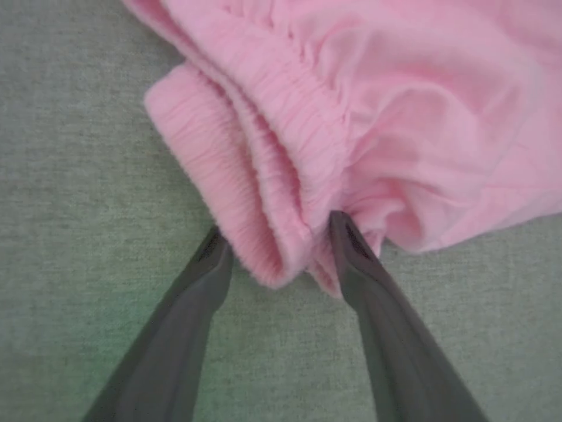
### How far into the scene is the folded waistband at (264, 176), counting from the camera? Round it. Write numbers in words.
nine centimetres

### How far into the scene is the surface at (267, 218), counting from the camera? Round it. Write numbers in words.
nine centimetres

### How far into the scene is the surface at (84, 74), counting from the camera? Round it. Write numbers in words.
nine centimetres

### How far into the scene is the surface at (150, 295), counting from the camera? Round it. Write numbers in words.
ten centimetres

